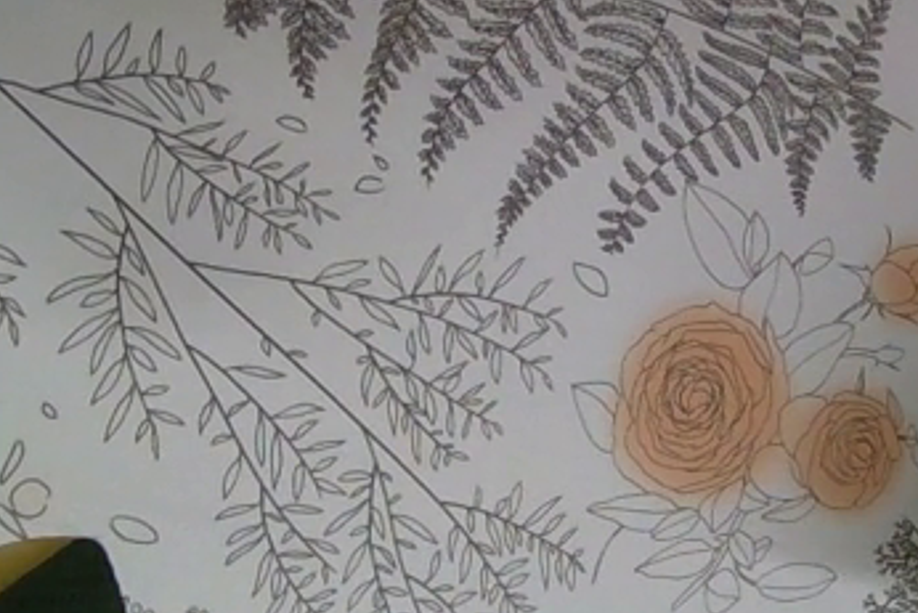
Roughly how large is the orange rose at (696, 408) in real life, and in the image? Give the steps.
True size ≈ 3.9 cm
Edges: (671, 496), (724, 312)
Size in pixels = √((724 - 671)² + (496 - 312)²) = 191 px
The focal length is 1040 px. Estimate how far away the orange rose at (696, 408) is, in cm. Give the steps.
Depth = focal length · true size / size in pixels = 1040 · 3.9 / 191 = 21.2 cm
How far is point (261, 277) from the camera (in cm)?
17.5
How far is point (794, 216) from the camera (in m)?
0.220
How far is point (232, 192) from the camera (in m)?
0.173
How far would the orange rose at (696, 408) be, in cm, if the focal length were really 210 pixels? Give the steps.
Depth = focal length · true size / size in pixels = 210 · 3.9 / 191 = 4.3 cm
